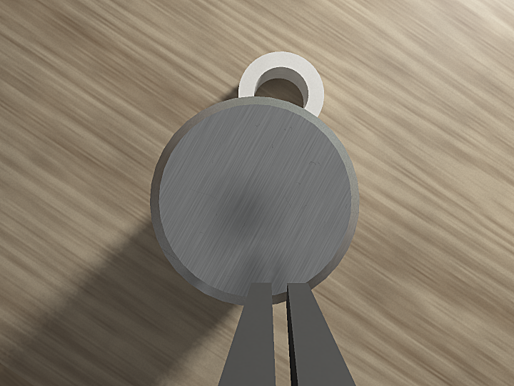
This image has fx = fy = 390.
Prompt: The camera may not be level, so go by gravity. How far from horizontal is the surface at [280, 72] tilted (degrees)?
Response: 90

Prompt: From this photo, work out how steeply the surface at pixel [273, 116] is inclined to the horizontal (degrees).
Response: 0

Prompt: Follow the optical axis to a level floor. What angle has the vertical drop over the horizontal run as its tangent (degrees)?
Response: 86

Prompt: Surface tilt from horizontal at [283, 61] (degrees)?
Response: 0

